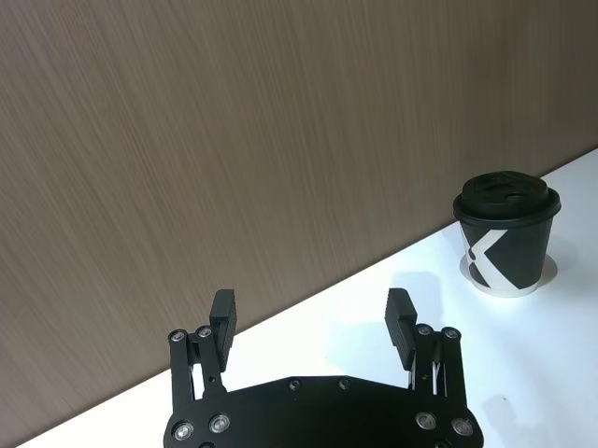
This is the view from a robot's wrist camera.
gripper opening for the black cup at (505, 209) - 3.4 in
distance from camera to the black cup at (505, 209) - 12.7 in
the black cup at (505, 209) length estimate - 4.8 in
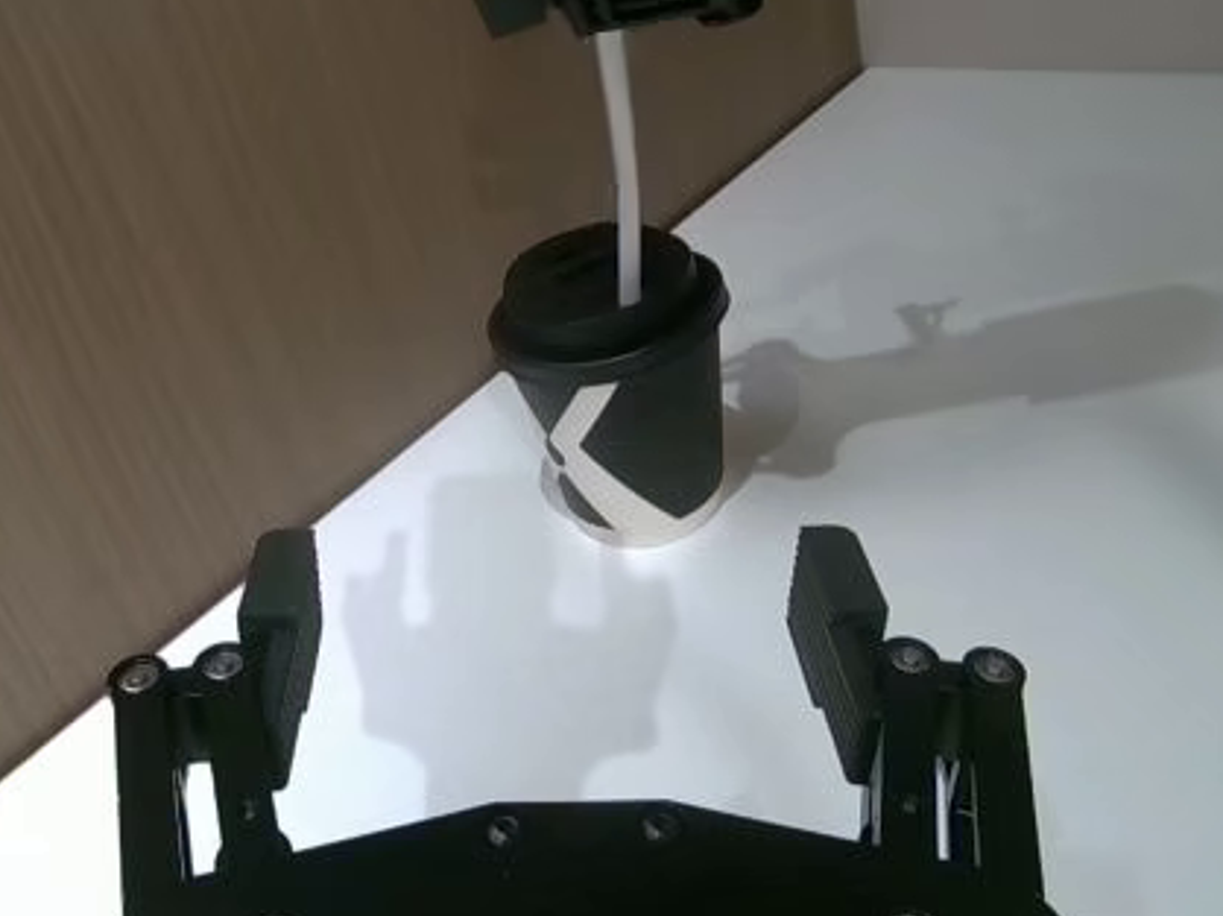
distance from camera to the white straw at (630, 264) - 16.1 in
